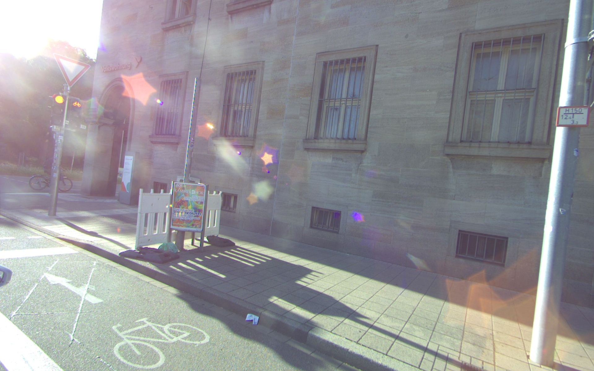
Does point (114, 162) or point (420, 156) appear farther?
point (114, 162)

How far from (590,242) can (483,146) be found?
2245 mm

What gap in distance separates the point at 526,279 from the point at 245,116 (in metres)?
7.71

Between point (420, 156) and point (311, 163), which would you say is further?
point (311, 163)

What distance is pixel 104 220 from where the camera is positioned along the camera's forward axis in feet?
27.6

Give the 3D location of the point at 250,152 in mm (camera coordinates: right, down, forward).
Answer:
(-1405, -1166, 8941)

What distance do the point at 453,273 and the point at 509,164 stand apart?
7.33ft

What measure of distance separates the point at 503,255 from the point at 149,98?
12.2 m

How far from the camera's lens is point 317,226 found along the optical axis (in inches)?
312

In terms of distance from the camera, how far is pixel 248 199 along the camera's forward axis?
888cm

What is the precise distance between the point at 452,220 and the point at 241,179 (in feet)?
18.6

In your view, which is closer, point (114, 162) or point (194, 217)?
point (194, 217)

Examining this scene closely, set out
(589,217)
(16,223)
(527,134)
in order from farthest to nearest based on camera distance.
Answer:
(16,223) → (527,134) → (589,217)

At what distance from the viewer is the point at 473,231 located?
5920mm

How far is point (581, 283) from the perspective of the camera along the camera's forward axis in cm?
504

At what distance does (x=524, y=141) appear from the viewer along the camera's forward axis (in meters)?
5.79

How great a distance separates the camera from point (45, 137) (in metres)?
40.4

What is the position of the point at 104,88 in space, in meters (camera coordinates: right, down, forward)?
(-8.56, -4.47, 13.47)

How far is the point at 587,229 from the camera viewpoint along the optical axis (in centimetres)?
501

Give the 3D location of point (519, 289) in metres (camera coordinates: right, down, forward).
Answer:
(3.97, 1.65, 5.47)

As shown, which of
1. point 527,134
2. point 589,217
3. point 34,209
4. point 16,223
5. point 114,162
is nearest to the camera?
point 589,217

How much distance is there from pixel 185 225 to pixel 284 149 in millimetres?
3539

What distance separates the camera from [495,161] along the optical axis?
5792 millimetres
